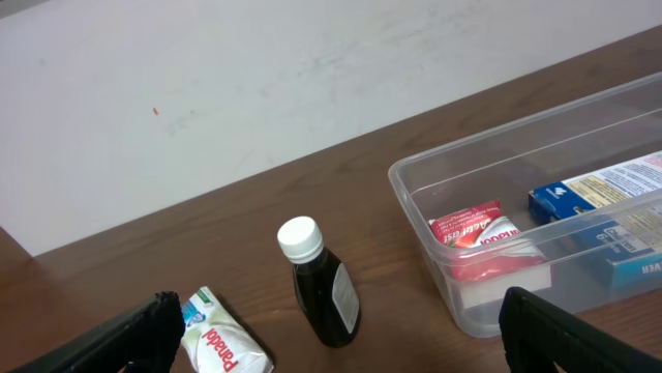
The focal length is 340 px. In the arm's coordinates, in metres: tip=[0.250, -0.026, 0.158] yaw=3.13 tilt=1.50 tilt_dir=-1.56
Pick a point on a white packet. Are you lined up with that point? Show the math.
White packet: at (221, 347)
Spot straight below the gripper: below the picture
Offset right in the picture ≈ -0.139 m
Offset up in the picture ≈ 0.105 m
Picture right, in the arm's axes = (cos(yaw), sin(yaw)) = (cos(3.13), sin(3.13)) = (-1.000, 0.012)
Picture up, in the arm's axes = (-sin(yaw), cos(yaw)) = (-0.012, -1.000)
Move = offset right × picture right + offset up × picture up = -0.139 × (-1.000, 0.012) + 0.105 × (-0.012, -1.000) = (0.138, -0.107) m
New position = tip + move = (0.250, -0.026) + (0.138, -0.107) = (0.388, -0.133) m
Length of the move = √(0.138² + (-0.107)²) = 0.175 m
Lined up (within 0.02 m)? 0.175 ≥ 0.02, so no
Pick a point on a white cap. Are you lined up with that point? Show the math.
White cap: at (300, 234)
Spot straight below the gripper: below the picture
Offset right in the picture ≈ -0.043 m
Offset up in the picture ≈ 0.123 m
Picture right, in the arm's axes = (cos(yaw), sin(yaw)) = (cos(3.13), sin(3.13)) = (-1.000, 0.012)
Picture up, in the arm's axes = (-sin(yaw), cos(yaw)) = (-0.012, -1.000)
Move = offset right × picture right + offset up × picture up = -0.043 × (-1.000, 0.012) + 0.123 × (-0.012, -1.000) = (0.042, -0.124) m
New position = tip + move = (0.250, -0.026) + (0.042, -0.124) = (0.292, -0.150) m
Length of the move = √(0.042² + (-0.124)²) = 0.131 m
Lined up (within 0.02 m)? 0.131 ≥ 0.02, so no
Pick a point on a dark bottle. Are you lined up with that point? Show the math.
Dark bottle: at (327, 298)
Spot straight below the gripper: below the picture
Offset right in the picture ≈ -0.039 m
Offset up in the picture ≈ 0.111 m
Picture right, in the arm's axes = (cos(yaw), sin(yaw)) = (cos(3.13), sin(3.13)) = (-1.000, 0.012)
Picture up, in the arm's axes = (-sin(yaw), cos(yaw)) = (-0.012, -1.000)
Move = offset right × picture right + offset up × picture up = -0.039 × (-1.000, 0.012) + 0.111 × (-0.012, -1.000) = (0.038, -0.111) m
New position = tip + move = (0.250, -0.026) + (0.038, -0.111) = (0.288, -0.137) m
Length of the move = √(0.038² + (-0.111)²) = 0.117 m
Lined up (within 0.02 m)? 0.117 ≥ 0.02, so no
